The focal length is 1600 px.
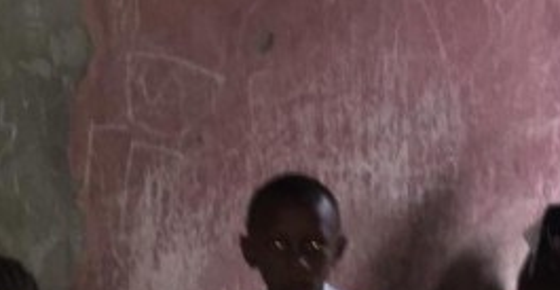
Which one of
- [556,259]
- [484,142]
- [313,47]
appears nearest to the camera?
[556,259]

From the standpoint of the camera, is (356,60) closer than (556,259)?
No

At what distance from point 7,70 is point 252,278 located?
0.94 meters

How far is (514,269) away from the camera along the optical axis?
14.8 feet

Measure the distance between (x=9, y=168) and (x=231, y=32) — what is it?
0.67 metres

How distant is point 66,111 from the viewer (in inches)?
117

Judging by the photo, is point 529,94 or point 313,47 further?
point 529,94

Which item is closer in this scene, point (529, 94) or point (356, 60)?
point (356, 60)

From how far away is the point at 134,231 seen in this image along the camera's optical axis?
3187 mm

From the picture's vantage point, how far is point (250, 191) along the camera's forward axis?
3.49 m

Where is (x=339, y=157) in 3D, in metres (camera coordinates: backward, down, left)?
(-3.74, 0.03, -0.14)

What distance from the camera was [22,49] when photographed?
9.36ft

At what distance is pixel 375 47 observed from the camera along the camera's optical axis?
3.79 meters

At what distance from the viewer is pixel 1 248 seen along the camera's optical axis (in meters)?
2.89

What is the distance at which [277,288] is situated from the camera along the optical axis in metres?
3.02

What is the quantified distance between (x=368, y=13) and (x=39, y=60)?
1074 mm

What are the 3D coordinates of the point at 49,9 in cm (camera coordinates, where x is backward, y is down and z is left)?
(-290, -25, 42)

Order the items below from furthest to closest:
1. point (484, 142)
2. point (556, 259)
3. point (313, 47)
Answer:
point (484, 142)
point (313, 47)
point (556, 259)

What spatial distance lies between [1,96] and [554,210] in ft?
5.33

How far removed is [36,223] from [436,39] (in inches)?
54.6

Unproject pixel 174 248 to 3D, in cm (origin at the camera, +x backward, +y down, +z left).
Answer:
(-331, 21, 22)

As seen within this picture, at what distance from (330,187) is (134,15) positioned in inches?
32.8

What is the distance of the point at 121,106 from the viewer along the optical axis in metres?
3.10
